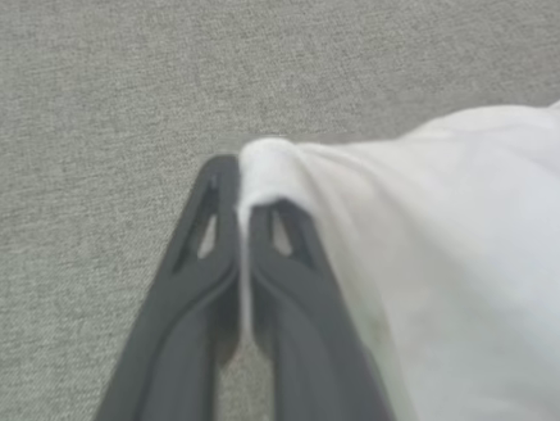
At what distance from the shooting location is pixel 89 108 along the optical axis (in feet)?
0.752

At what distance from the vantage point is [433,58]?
242 mm

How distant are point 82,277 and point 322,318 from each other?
140 mm

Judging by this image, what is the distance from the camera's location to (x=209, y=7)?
258 mm

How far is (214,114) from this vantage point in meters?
0.227

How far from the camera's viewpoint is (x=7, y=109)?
0.229 meters

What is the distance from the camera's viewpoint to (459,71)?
23.8 cm

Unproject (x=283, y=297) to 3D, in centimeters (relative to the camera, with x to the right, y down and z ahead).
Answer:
(0.1, 1.0, 7.8)

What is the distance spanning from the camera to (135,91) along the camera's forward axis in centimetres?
23.3

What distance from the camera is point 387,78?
237mm

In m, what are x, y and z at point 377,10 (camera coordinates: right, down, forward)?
(0.042, -0.084, 0.256)

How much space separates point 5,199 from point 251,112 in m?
0.089

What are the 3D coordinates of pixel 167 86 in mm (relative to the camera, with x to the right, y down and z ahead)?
(-43, -47, 234)

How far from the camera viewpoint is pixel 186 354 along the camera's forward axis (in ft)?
0.235

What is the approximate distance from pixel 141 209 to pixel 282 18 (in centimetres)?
10.3

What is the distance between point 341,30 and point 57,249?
13.8 centimetres

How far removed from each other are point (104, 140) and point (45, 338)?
0.070 meters
